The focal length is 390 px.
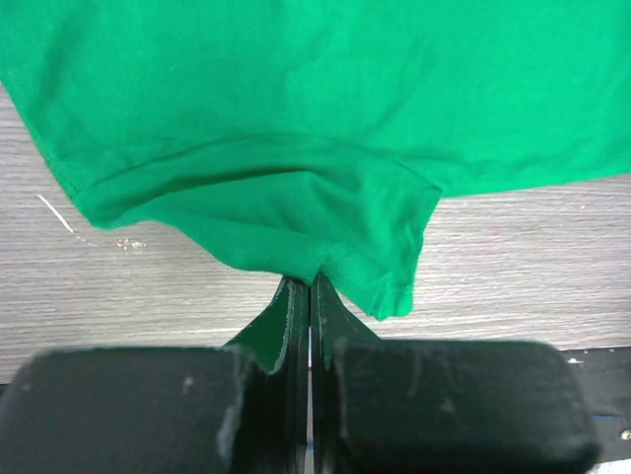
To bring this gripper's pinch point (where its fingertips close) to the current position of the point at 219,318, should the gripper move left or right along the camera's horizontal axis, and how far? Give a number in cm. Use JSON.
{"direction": "left", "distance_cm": 5.4}

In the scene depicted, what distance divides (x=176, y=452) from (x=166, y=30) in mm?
205

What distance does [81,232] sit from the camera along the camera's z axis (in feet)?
0.670

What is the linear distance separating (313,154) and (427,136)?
0.067 metres

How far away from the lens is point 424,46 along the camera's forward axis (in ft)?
0.679

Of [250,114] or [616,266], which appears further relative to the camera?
[616,266]

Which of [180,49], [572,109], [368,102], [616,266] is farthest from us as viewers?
[616,266]

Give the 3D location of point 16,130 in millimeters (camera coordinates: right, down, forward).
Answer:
(-146, -53, 187)

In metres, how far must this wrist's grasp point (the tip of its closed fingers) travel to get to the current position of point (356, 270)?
0.080

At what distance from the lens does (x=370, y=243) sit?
226 millimetres

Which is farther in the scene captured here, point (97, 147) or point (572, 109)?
point (572, 109)

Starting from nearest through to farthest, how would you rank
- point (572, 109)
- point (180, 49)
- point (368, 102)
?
1. point (180, 49)
2. point (368, 102)
3. point (572, 109)

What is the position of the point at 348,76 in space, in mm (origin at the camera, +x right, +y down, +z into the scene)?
(17, -86, 205)

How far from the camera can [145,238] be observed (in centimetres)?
21.0

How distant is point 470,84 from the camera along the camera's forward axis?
0.710 ft

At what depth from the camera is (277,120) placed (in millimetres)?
204

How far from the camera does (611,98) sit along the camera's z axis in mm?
232

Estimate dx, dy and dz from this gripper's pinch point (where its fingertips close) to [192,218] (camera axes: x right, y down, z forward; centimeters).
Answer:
(-6.2, -2.9, 5.4)

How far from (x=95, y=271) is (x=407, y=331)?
0.628ft

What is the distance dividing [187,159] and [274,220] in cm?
5.5

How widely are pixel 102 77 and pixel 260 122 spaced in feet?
0.258

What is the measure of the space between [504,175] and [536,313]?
0.104 m

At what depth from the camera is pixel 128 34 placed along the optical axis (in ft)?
0.599

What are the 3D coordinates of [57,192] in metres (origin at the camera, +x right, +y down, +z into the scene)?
(-0.133, -0.024, 0.197)

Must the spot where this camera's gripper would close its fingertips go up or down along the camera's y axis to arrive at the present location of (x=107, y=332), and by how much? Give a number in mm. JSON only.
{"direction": "down", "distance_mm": 35}

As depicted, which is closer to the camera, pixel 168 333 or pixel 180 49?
pixel 180 49

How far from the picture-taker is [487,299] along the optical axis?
258 millimetres
